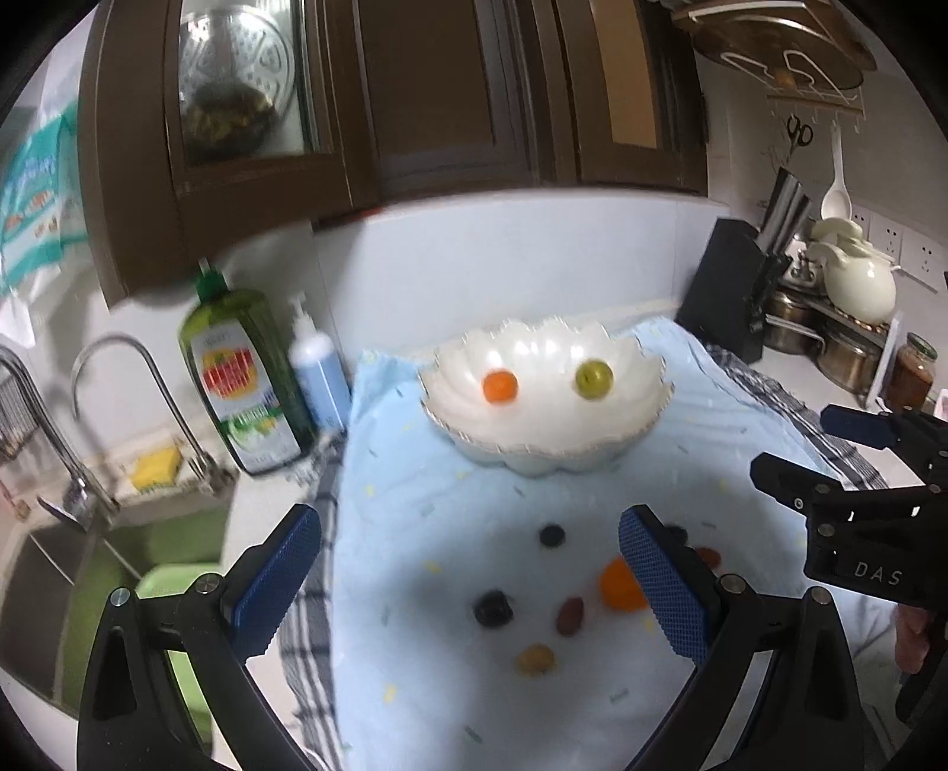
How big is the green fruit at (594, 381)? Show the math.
Real size: about 4.8 cm
Opposite edges: (594, 359), (594, 399)
Size in the image = 399 - 359 = 40 px
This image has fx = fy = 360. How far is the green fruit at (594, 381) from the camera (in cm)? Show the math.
Depth = focal length * real size / size in the image = 360 * 4.8 / 40 = 43.2 cm
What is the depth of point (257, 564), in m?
0.07
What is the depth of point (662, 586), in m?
0.08
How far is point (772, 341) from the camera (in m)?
0.51
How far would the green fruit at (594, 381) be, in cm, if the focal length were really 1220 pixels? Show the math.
Depth = focal length * real size / size in the image = 1220 * 4.8 / 40 = 146.4 cm
